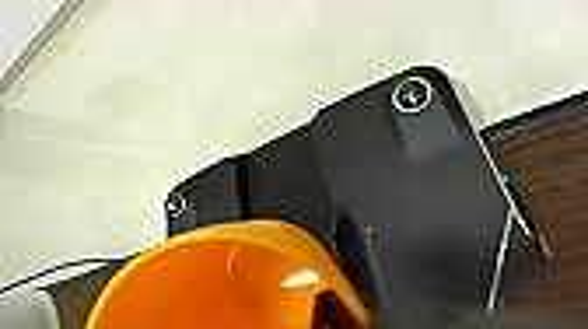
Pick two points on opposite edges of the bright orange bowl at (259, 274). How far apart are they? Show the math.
Actual size ≈ 9.4 cm
Opposite edges: (117, 274), (341, 274)
Apparent size = 341 − 117 = 224 px
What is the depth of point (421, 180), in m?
0.437
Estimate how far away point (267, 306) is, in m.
0.165
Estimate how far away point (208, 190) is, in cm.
68.5
